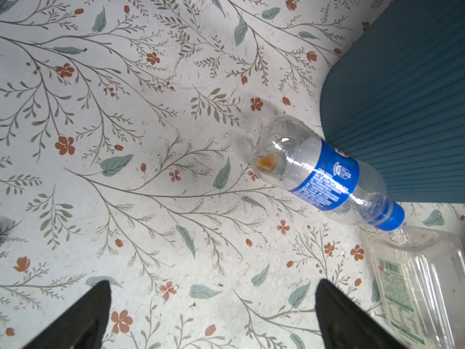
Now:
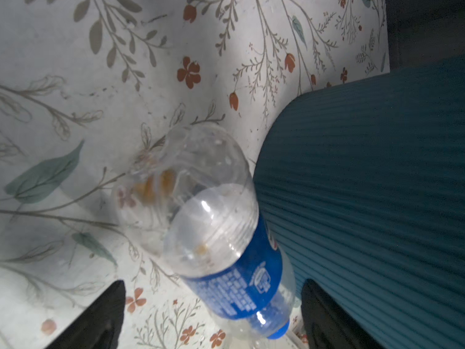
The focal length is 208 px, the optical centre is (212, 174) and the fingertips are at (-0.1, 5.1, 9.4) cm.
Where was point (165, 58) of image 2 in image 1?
[243, 105]
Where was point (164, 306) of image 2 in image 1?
[302, 230]
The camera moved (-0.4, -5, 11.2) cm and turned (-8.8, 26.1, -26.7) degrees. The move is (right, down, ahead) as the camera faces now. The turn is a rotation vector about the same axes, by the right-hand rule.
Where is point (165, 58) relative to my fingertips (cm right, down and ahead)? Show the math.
In image 1: (243, 105)
Lens distortion: small, but non-square pixels can throw off triangulation
Estimated depth ≈ 11.9 cm
Right of the camera ≈ -2.7 cm
Down from the camera ≈ -6.2 cm
Offset = (right, down, depth) - fingertips = (-2.7, -6.2, 11.9) - (-0.1, 5.1, 9.4) = (-2.6, -11.3, 2.5) cm
Is that point where the fingertips would close? no
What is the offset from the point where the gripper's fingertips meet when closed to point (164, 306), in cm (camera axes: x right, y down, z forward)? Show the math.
In image 1: (302, 230)
Lens distortion: small
Without the rotation = (302, 230) rotated by (8.8, -26.1, 26.7) degrees = (180, 205)
Disparity in y = 205 - 306 = -101 px
Pixels from centre = 205 - 174 = 31 px
Depth = (focal length · move down - pixels from centre · move ahead) / disparity = (208 · (-5) - 31 · 11.2) / (-101) = (-1040 - 347.2) / (-101) = -1387.2 / (-101) = 13.7 cm
Right of the camera ≈ -3.2 cm
Down from the camera ≈ 8.1 cm
Offset = (right, down, depth) - fingertips = (-3.2, 8.1, 13.7) - (-0.1, 5.1, 9.4) = (-3.1, 3.0, 4.3) cm
Is that point where the fingertips would close? no
